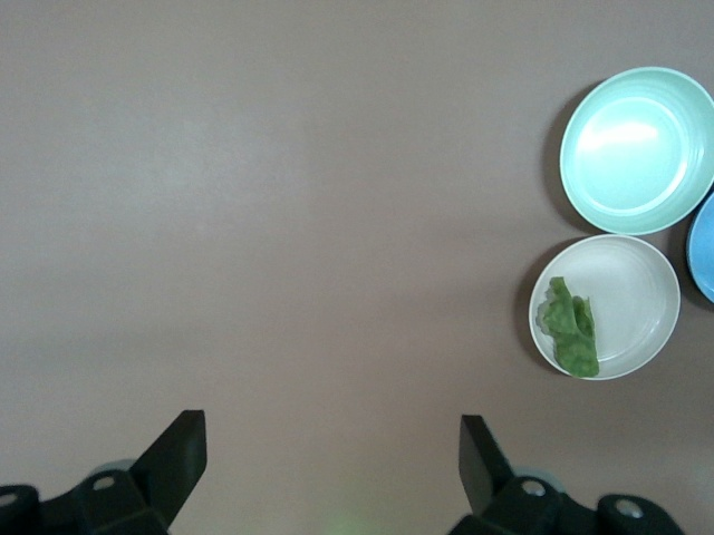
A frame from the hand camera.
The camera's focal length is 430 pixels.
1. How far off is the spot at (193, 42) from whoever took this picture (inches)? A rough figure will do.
20 in
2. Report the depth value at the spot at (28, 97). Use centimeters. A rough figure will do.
53 cm
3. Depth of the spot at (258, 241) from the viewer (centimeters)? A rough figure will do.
57 cm
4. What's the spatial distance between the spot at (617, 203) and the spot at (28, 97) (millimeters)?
751 mm
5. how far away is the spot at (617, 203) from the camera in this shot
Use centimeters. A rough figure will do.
55 cm
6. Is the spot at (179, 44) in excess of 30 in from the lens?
no
